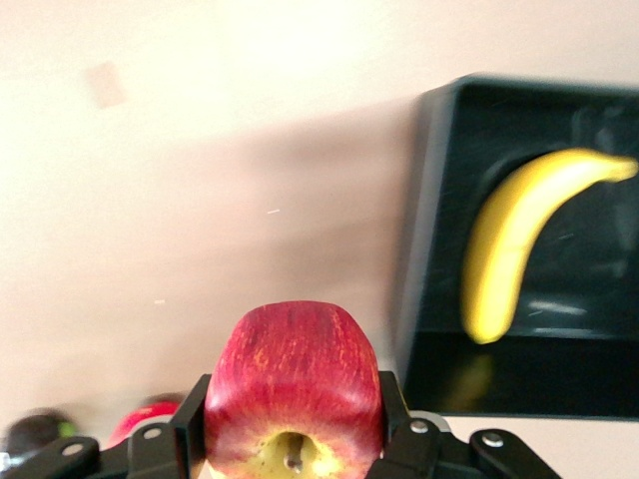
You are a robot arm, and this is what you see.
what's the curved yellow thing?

it's a banana.

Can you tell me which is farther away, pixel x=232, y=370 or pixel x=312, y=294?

Pixel x=312, y=294

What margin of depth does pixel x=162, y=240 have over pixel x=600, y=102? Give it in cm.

6.7 cm

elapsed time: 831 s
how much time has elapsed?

831 seconds have elapsed.

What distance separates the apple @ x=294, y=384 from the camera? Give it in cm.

11.5 cm

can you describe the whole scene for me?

a gripper with black fingers is holding a red apple over a pale surface. to the right there's a black tray with a banana in it. a couple of partly hidden objects, one red and one dark, show at the bottom left.

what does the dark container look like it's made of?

smooth black plastic

